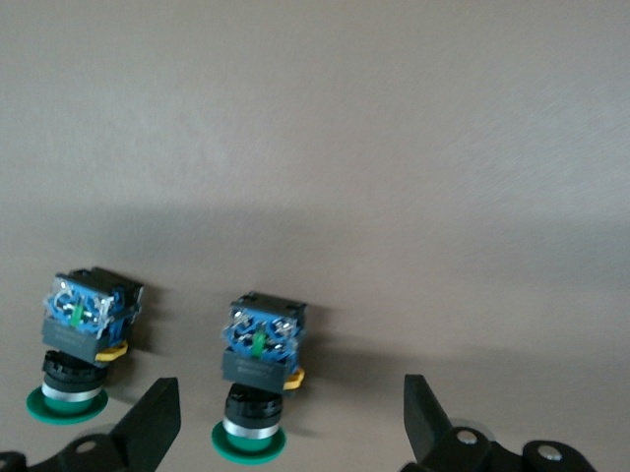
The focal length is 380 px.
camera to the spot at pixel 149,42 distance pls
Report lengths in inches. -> Looks like 7.8 inches.
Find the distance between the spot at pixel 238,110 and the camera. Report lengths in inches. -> Around 7.7 inches.
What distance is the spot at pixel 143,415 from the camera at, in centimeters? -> 12.0 centimeters or so.
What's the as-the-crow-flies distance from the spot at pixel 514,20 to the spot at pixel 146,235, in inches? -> 8.4 inches
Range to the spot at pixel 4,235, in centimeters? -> I'd estimate 22.7 centimeters.
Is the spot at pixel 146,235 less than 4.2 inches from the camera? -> nope
